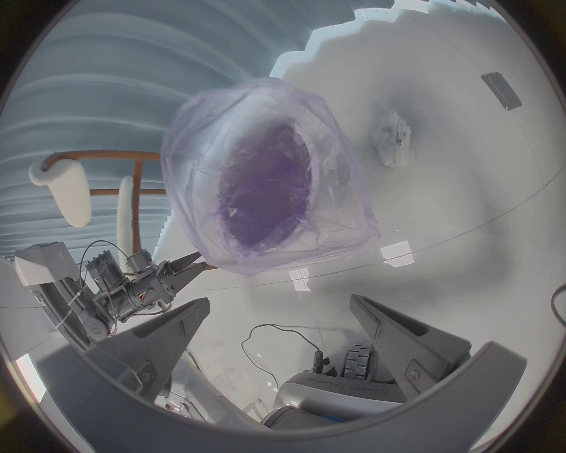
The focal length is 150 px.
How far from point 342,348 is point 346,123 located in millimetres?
673

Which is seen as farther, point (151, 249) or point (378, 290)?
point (151, 249)

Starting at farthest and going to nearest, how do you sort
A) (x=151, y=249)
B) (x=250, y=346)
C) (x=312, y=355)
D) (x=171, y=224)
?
(x=151, y=249)
(x=171, y=224)
(x=250, y=346)
(x=312, y=355)

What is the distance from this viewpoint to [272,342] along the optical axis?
590 millimetres

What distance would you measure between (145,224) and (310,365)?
1713 millimetres

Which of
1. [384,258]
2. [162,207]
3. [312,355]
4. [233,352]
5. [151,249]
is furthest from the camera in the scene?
[151,249]

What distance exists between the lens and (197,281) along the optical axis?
104.1cm

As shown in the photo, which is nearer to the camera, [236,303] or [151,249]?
[236,303]

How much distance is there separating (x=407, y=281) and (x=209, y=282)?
1012 millimetres

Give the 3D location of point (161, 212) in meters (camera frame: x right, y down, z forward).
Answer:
(-1.105, -0.146, 1.173)

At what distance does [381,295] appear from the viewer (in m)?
0.327

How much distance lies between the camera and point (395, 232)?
0.303 m

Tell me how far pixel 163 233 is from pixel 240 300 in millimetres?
1479

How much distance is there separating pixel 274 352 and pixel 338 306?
0.438m

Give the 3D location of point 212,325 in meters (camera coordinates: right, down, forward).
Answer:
(-0.526, 0.732, 0.972)

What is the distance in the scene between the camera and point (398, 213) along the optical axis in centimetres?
29.5

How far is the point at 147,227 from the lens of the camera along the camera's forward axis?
4.132 feet

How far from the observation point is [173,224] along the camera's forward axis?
4.102ft

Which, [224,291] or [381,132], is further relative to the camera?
[224,291]

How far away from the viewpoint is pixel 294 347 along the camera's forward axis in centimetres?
51.4

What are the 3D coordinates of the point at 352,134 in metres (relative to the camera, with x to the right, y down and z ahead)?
(0.185, -0.250, 0.344)

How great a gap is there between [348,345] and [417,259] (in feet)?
1.084

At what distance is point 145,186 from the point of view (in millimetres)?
719
